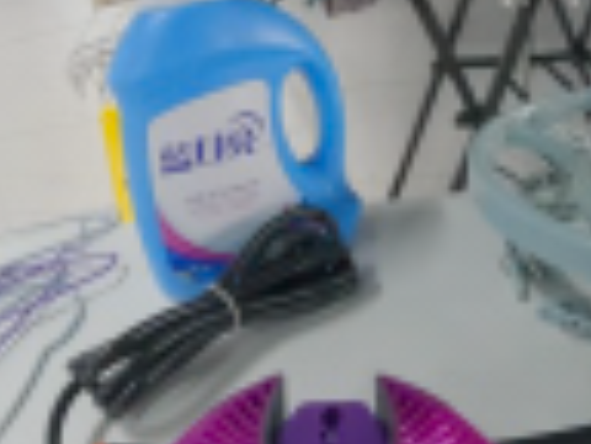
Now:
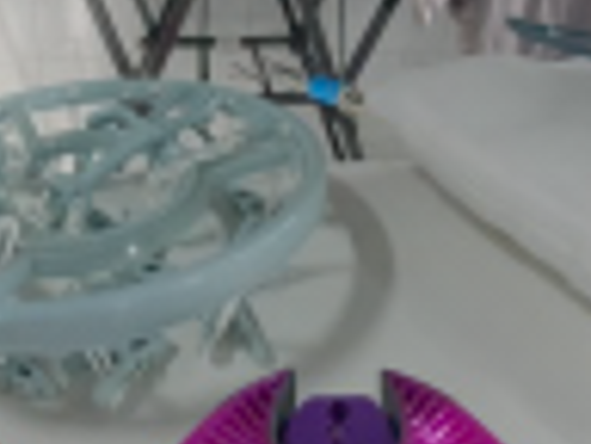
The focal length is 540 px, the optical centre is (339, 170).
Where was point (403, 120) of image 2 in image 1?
out of view
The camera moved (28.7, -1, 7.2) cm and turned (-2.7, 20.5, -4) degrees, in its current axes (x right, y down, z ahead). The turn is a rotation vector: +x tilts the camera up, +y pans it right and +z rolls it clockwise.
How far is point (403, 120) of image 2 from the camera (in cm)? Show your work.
Same point in image 1: out of view, so can't triangulate
Estimated depth ≈ 38.7 cm
